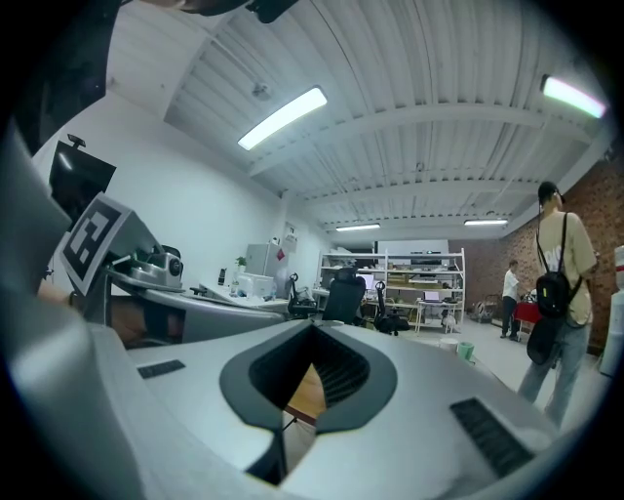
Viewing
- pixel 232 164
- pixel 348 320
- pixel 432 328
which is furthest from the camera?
pixel 432 328

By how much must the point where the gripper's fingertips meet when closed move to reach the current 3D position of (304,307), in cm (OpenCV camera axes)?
(-8.8, 57.3, 140.5)

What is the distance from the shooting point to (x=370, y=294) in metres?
3.03

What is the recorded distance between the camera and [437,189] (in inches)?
78.57

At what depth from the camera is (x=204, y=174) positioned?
177.3 cm

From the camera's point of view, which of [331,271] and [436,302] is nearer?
[436,302]

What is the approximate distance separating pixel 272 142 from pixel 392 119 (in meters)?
1.61

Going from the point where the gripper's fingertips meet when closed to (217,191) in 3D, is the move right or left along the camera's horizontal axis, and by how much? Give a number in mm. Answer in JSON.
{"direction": "left", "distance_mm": 1487}

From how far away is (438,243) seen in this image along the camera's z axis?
3722 mm

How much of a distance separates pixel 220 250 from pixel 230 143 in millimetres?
1703

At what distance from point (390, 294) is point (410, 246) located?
1.68 m

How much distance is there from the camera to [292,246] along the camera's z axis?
10.255 feet

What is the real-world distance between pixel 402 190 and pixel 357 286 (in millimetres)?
2031

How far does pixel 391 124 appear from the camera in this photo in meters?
1.17

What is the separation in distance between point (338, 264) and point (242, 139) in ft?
12.53

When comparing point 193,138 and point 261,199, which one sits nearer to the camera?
point 193,138

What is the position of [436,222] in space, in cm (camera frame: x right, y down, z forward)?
(307.2, -66.1, 303.3)

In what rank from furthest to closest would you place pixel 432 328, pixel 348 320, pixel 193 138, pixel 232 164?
pixel 432 328, pixel 232 164, pixel 193 138, pixel 348 320

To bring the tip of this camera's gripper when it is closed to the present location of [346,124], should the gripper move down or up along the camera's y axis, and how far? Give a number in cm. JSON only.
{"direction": "up", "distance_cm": 151.4}

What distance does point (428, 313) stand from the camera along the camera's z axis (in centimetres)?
285.1

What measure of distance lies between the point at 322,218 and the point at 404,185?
2.35 meters

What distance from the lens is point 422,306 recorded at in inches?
109.77

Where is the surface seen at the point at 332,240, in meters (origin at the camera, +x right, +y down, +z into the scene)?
(0.624, -0.252, 4.692)

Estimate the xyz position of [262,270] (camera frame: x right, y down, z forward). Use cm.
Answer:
(-73.8, 31.2, 206.4)

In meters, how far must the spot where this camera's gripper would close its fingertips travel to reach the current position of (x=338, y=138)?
1.95

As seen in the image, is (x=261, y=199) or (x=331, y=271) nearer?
(x=261, y=199)

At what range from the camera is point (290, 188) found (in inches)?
120.29
